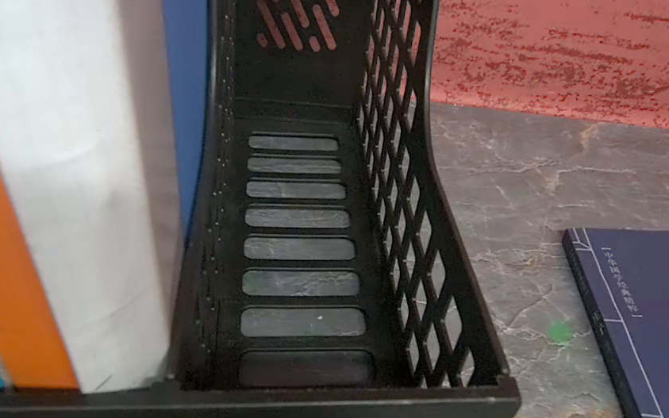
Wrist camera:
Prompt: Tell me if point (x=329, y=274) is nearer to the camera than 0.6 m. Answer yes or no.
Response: Yes

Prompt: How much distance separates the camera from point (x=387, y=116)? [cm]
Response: Roughly 26.5 cm from the viewpoint.

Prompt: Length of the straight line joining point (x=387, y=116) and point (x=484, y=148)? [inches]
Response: Estimated: 5.4 in.

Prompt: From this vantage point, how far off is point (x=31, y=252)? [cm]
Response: 9.7 cm from the camera.

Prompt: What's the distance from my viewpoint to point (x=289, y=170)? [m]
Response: 0.329 m or so.

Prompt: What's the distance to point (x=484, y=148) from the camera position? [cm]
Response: 37.8 cm or so.

